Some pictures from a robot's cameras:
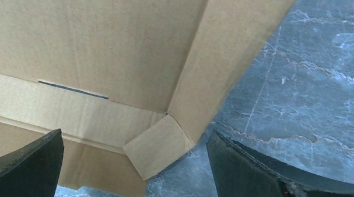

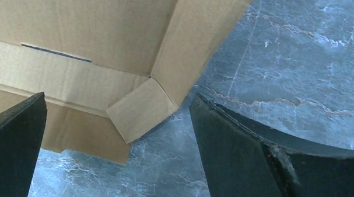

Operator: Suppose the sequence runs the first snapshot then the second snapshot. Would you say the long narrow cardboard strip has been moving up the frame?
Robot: yes
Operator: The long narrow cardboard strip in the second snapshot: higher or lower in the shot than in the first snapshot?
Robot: higher
